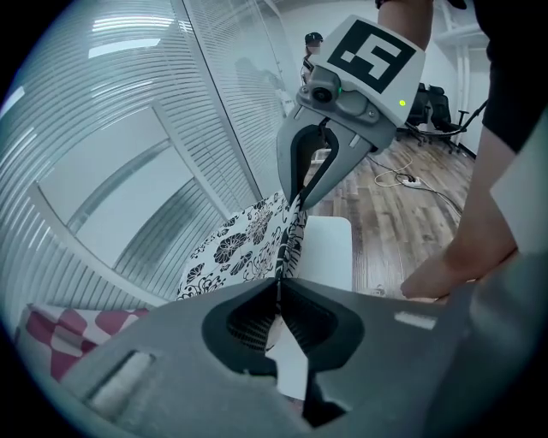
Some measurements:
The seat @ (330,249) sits 268 millimeters from the camera.
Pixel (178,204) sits 368 millimeters from the camera.
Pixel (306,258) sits 266 millimeters from the camera.
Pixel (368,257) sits 590 millimeters from the camera.
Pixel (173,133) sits 261 millimeters from the camera.
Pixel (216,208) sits 410 millimeters from the camera.
